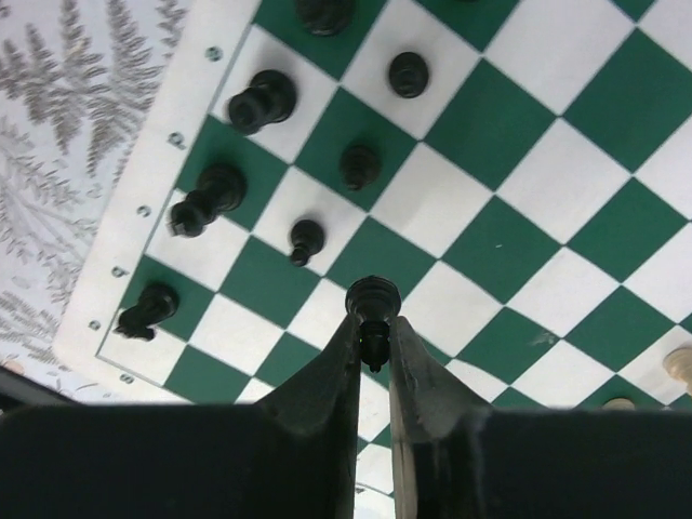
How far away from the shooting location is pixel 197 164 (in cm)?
19.5

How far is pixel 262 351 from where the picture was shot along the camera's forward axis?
0.239 metres

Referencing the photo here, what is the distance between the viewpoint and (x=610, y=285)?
0.650 feet

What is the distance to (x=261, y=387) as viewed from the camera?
0.821 feet

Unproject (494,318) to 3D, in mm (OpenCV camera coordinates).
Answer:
(69, 27, 213)

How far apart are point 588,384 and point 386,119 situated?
0.165 m

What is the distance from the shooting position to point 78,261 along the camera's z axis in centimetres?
22.6

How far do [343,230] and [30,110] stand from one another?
0.436 ft

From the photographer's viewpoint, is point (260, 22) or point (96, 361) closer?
point (260, 22)

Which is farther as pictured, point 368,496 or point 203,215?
point 368,496

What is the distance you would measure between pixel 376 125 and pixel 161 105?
8.3cm

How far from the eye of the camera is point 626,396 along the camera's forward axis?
227mm

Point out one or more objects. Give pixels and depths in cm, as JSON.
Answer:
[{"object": "black pawn", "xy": [371, 304], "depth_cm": 15.4}]

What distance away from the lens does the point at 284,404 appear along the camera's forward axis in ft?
0.251

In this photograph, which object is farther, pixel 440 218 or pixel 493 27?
pixel 440 218

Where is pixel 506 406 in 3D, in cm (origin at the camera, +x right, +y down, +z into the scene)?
(8.4, 7.7, 23.8)

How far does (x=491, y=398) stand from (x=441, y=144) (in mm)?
136

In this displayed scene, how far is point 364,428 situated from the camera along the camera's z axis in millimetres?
89
